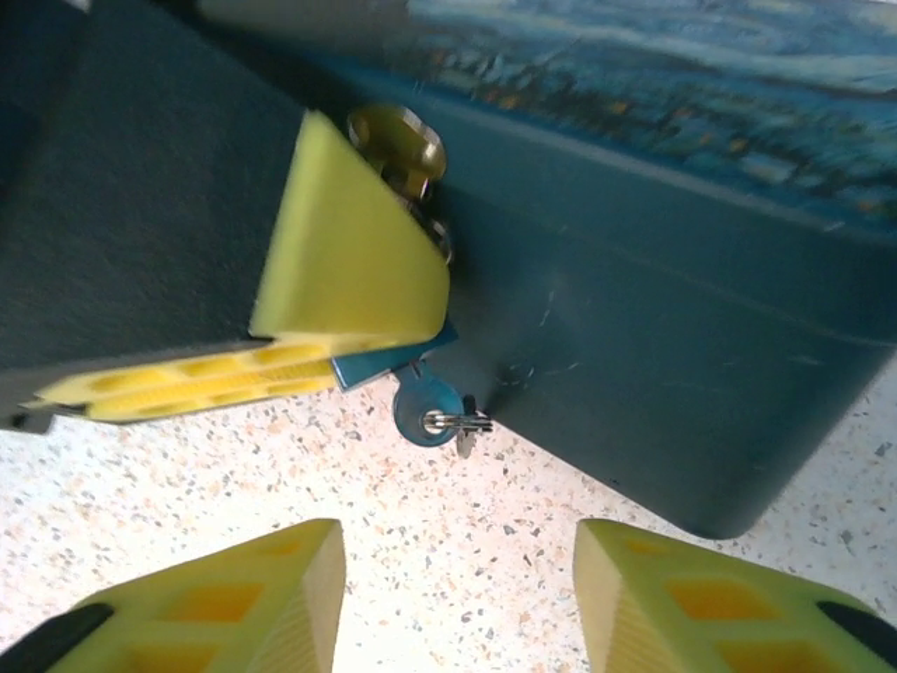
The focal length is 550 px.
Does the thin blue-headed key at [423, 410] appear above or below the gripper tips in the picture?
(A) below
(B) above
B
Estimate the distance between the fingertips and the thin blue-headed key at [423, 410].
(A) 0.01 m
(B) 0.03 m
B
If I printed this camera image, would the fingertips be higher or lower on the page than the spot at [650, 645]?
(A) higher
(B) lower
A
